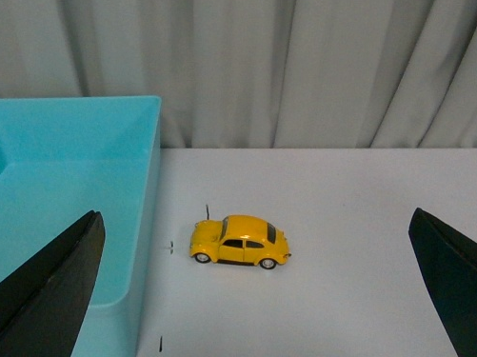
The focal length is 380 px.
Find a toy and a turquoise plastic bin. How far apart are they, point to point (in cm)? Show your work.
Toy: pixel (241, 240), depth ~ 38.8 cm
Turquoise plastic bin: pixel (28, 164), depth ~ 54.5 cm
Gap across the image ~ 30.4 cm
Depth gap = 54.5 - 38.8 = 15.7 cm
Straight-line distance = sqrt(gap across the image**2 + depth gap**2) = sqrt(30.4**2 + 15.7**2) = 34.2 cm
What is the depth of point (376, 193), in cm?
50.9
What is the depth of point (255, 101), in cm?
54.7
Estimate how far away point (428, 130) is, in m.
0.59
